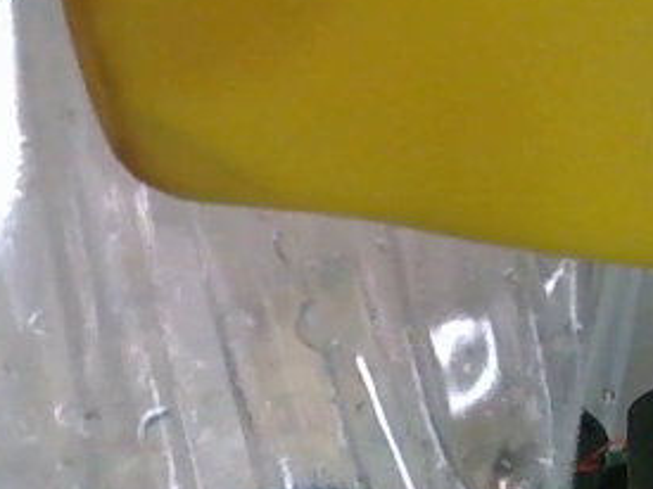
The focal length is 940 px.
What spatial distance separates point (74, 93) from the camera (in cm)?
6.7

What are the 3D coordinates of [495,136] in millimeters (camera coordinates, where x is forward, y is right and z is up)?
(50, 9, 6)

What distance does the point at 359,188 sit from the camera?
56mm

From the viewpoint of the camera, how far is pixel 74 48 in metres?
0.067

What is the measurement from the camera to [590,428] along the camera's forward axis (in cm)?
51.5

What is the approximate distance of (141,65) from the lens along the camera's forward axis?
0.208 ft

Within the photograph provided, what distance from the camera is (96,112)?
2.66 inches

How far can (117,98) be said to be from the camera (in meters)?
0.067

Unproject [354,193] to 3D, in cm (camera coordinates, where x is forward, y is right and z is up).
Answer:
(5.6, 0.2, 0.3)

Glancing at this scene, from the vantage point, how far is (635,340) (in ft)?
1.985

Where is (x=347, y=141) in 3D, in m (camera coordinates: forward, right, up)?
(0.055, 0.001, 0.006)

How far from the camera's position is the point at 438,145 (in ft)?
0.170
